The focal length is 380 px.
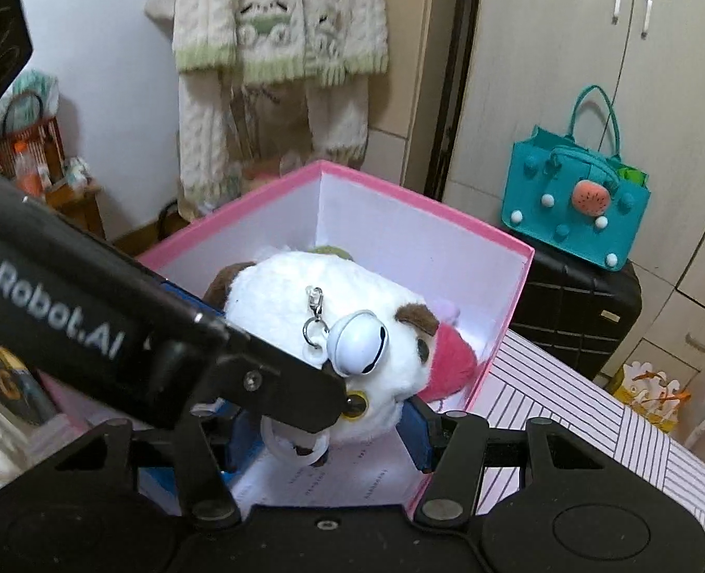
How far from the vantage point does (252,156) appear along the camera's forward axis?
133.9 cm

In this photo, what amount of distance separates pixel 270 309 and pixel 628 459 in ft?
1.119

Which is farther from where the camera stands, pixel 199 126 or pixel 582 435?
pixel 199 126

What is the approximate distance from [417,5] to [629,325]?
3.114 feet

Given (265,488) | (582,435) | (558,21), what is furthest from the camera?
(558,21)

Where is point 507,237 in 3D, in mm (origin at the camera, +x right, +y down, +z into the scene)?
(118, -38, 280)

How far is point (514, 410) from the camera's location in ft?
0.972

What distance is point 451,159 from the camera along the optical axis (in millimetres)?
962

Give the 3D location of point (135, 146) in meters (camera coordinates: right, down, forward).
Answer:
(-0.776, -0.524, 1.196)

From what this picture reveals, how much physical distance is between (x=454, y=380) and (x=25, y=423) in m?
0.794

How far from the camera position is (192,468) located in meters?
0.066

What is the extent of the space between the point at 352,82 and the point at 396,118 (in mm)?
175

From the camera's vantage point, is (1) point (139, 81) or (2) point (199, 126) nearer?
(2) point (199, 126)

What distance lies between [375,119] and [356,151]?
0.121 meters

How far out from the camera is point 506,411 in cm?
29.5

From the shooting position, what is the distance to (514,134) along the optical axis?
32.71 inches

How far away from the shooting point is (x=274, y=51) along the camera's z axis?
2.375 feet

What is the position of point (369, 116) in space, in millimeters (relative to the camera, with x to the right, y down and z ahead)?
(58, -531, 1133)

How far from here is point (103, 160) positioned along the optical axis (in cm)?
111.0

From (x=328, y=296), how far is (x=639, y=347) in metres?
1.169

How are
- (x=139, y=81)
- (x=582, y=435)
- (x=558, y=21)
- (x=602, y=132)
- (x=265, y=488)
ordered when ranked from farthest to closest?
(x=139, y=81)
(x=602, y=132)
(x=558, y=21)
(x=582, y=435)
(x=265, y=488)

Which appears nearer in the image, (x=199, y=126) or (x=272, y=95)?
(x=199, y=126)

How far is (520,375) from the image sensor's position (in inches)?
12.81
